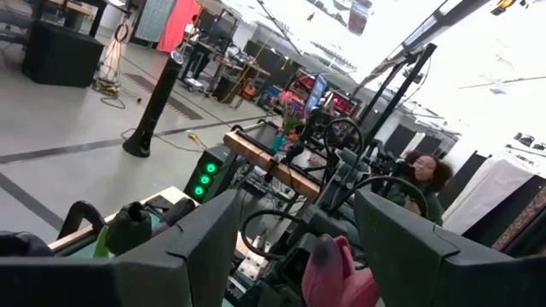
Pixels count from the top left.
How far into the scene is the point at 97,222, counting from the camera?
0.57 metres
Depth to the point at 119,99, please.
3.55 metres
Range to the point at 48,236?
1.49 metres
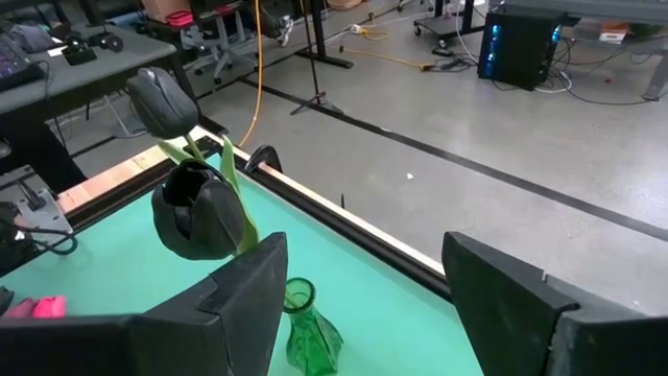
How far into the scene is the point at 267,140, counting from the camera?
2.33 metres
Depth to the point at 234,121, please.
2.58 metres
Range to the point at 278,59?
3.47 metres
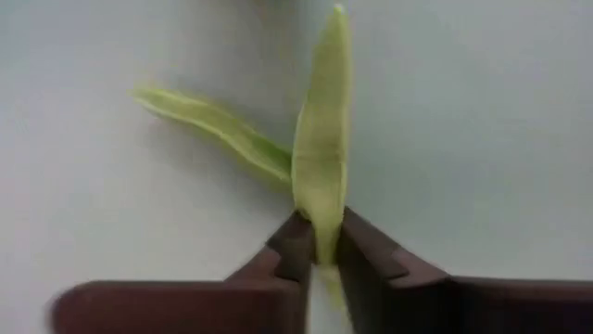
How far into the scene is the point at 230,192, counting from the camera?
0.11 metres
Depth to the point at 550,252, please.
0.10 metres
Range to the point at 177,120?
0.10 metres
